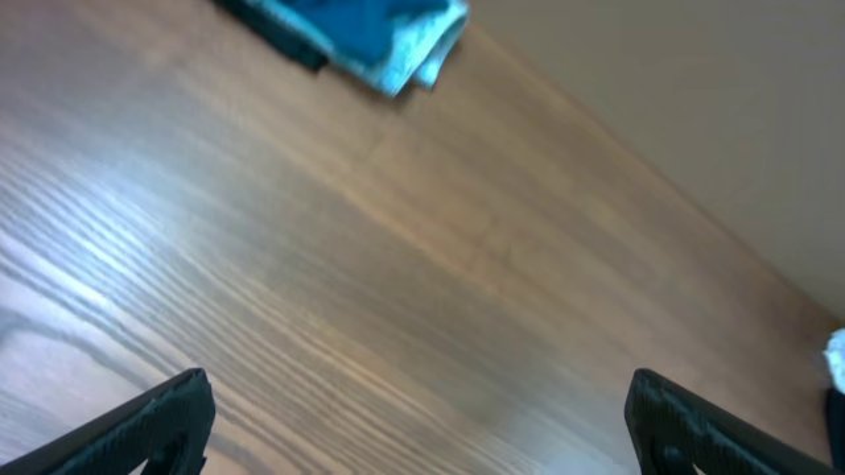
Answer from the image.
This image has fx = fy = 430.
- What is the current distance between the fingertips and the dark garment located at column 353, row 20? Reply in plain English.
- Straight-line range from the fingertips to the dark garment located at column 353, row 20: 17.7 in.
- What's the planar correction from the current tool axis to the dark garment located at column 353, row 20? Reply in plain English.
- The in-plane displacement from the gripper axis to the dark garment located at column 353, row 20 amounts to 3.0 in to the left and 3.2 in up.
